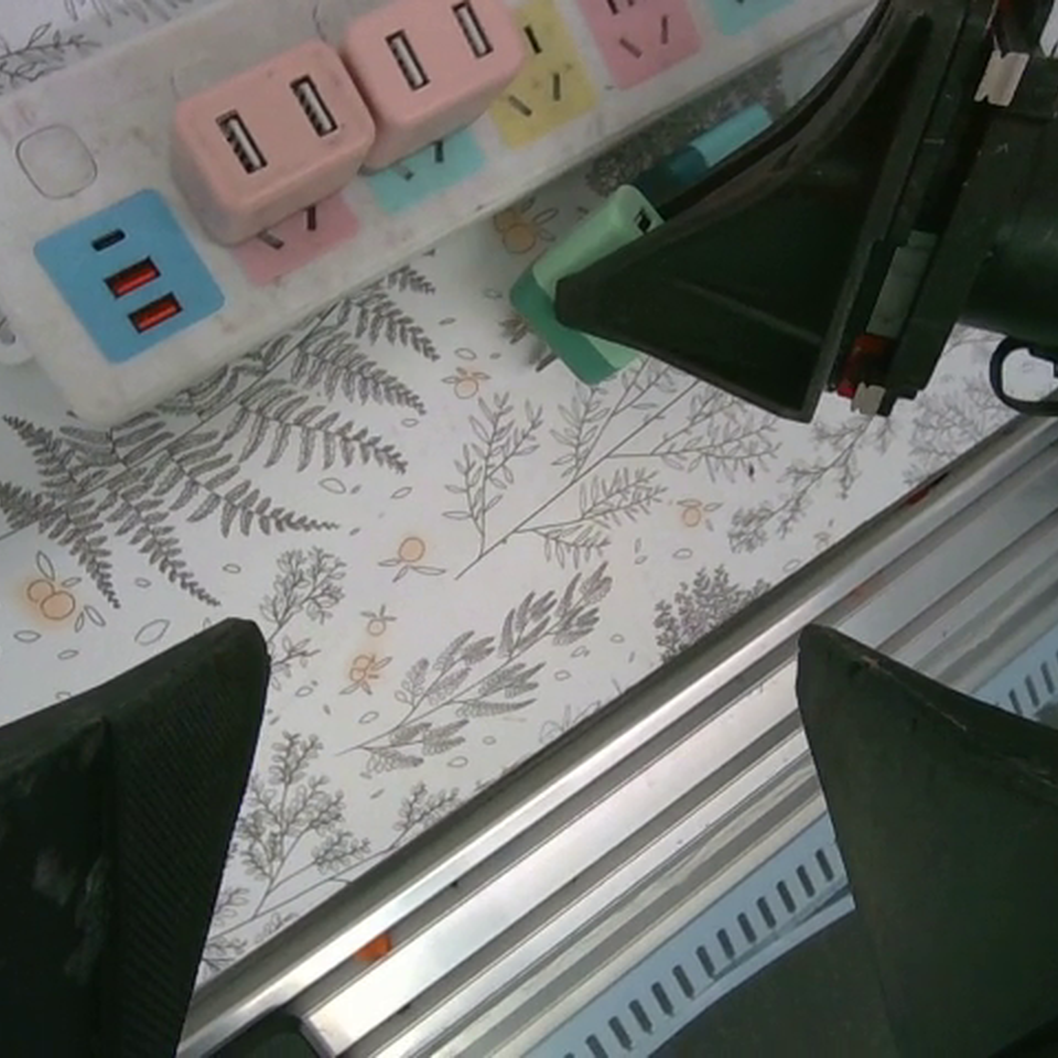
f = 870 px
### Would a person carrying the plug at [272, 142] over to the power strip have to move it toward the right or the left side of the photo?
left

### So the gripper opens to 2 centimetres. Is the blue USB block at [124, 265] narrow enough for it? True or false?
False.

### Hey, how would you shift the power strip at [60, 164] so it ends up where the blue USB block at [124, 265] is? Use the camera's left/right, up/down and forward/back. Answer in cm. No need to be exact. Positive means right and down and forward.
(1, 2, 1)

